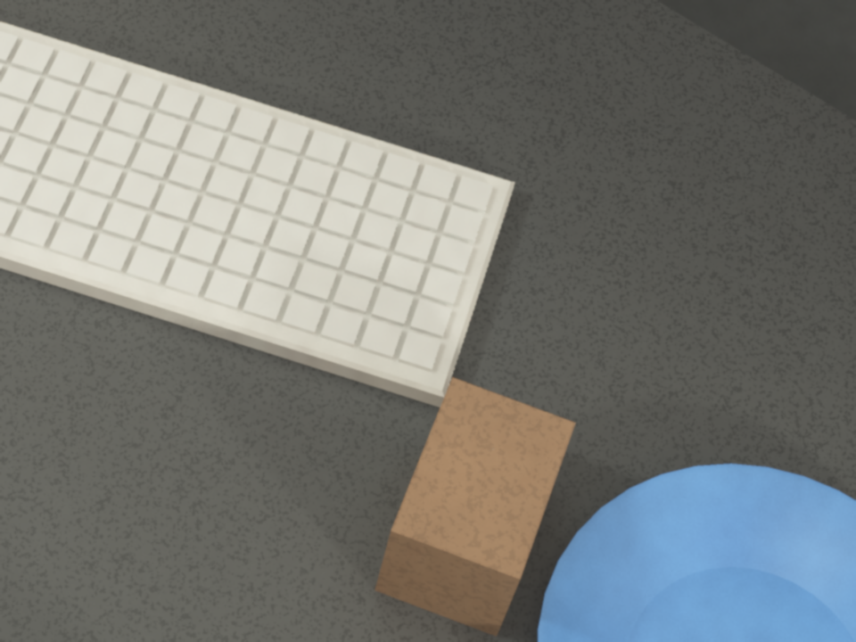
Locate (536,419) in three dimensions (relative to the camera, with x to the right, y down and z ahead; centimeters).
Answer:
(4.7, 4.3, 88.0)

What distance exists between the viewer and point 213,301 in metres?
0.94

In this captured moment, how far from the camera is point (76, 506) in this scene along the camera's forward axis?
0.90 m

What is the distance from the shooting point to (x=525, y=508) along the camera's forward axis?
0.86 meters

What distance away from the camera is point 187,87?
100.9cm

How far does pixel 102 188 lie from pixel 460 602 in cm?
26.6

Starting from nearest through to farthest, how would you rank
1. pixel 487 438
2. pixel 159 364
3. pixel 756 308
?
1. pixel 487 438
2. pixel 159 364
3. pixel 756 308

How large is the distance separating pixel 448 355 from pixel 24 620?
0.749 feet

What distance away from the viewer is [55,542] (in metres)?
0.89

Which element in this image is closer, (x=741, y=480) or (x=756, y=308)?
(x=741, y=480)

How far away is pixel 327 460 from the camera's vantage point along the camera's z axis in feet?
3.04

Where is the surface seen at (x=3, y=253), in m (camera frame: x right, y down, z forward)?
(-0.198, -0.031, 0.946)

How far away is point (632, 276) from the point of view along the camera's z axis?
1.00 metres

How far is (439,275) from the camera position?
96.7cm

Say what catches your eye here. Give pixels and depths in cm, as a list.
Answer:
- keyboard [240,217]: 96.9 cm

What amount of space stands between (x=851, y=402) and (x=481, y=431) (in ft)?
0.69

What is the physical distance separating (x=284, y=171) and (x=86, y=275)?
0.11 metres

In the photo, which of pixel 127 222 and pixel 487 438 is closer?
pixel 487 438
